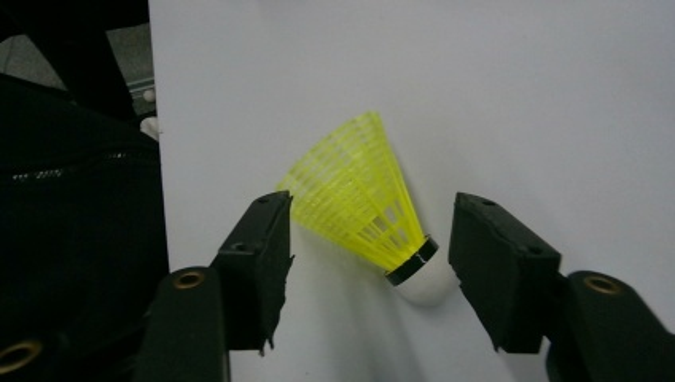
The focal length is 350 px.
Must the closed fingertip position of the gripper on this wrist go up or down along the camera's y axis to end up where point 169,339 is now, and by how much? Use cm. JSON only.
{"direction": "down", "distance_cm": 1.7}

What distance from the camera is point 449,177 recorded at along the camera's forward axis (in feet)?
0.618

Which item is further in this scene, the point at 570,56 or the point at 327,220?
the point at 570,56

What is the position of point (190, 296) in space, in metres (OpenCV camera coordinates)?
(-0.027, 0.019, 0.062)

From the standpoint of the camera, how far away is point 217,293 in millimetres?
63

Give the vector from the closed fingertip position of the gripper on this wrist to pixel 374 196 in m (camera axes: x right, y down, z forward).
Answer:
(0.006, -0.004, 0.026)

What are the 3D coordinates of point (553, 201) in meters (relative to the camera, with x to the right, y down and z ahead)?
(0.112, 0.005, 0.178)

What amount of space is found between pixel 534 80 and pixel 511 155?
6.5 cm

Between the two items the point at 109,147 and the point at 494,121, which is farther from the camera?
the point at 109,147

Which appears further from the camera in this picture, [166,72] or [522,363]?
[166,72]

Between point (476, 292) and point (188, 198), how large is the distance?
0.522ft

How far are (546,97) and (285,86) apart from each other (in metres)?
0.166

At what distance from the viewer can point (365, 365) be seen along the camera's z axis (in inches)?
5.72

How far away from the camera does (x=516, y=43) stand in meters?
0.240

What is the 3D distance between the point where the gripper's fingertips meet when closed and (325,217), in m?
0.032

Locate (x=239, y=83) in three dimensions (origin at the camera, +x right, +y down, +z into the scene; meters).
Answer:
(-0.066, -0.073, 0.235)

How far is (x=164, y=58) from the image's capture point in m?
0.252

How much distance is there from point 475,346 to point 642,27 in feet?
0.839

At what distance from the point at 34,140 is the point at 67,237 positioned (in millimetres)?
86

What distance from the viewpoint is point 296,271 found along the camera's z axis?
0.168m

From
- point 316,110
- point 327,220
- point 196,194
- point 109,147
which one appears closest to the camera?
point 327,220

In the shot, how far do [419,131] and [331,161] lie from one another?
0.091 meters

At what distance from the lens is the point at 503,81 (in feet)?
0.729

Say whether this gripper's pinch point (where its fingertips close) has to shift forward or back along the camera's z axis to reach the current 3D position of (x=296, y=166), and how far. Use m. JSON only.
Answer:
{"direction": "forward", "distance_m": 0.021}

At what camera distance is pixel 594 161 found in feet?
0.618

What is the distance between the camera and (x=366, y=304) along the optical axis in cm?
15.8

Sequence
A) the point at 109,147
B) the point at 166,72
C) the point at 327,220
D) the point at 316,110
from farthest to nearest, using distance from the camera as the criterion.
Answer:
the point at 109,147 > the point at 166,72 > the point at 316,110 > the point at 327,220
